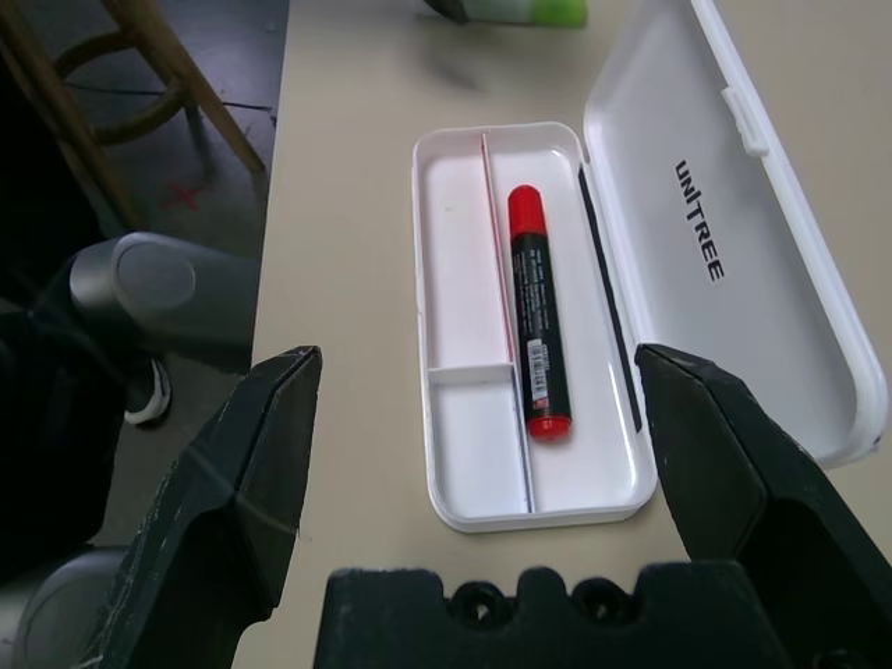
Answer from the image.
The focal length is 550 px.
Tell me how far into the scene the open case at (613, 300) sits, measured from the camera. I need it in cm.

24.5 cm

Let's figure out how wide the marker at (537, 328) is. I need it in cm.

1.7 cm

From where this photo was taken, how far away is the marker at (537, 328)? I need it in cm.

23.1 cm

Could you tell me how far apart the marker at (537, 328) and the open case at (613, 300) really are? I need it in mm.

41 mm

